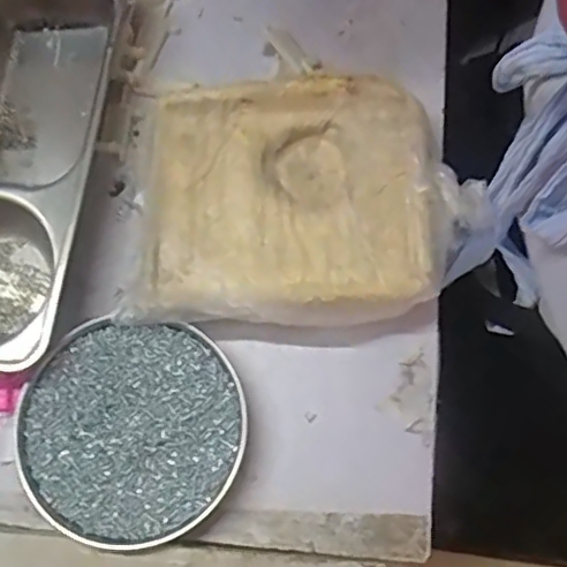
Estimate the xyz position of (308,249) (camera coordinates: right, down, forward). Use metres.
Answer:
(0.016, -0.021, 0.422)

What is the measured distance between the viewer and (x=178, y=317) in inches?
15.93

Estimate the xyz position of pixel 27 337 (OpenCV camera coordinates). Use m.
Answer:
(-0.152, 0.032, 0.404)

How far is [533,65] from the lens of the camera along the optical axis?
1.031 feet

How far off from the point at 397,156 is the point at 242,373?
0.558 feet

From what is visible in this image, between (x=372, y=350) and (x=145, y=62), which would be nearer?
(x=372, y=350)

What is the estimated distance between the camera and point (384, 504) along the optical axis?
15.76 inches

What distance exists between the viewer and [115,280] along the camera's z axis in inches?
17.78

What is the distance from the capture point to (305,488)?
1.332 feet

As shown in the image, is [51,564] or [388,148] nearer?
[51,564]

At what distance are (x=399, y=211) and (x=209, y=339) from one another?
144 millimetres

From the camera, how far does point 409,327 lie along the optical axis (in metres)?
0.428

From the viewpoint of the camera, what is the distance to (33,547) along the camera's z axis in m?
0.396

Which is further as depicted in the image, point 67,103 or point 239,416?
point 67,103

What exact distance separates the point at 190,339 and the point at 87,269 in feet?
0.299

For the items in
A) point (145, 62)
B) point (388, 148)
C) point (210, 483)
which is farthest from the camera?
point (145, 62)

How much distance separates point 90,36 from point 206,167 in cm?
15.0

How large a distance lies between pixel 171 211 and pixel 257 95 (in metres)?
0.095

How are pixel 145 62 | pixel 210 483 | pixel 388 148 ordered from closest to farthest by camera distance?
pixel 210 483, pixel 388 148, pixel 145 62

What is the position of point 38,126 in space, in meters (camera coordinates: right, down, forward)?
(-0.172, -0.110, 0.484)

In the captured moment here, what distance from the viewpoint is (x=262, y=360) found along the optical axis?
42.9 cm

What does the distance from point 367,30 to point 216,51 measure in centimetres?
11.1

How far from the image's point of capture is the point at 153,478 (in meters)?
0.399
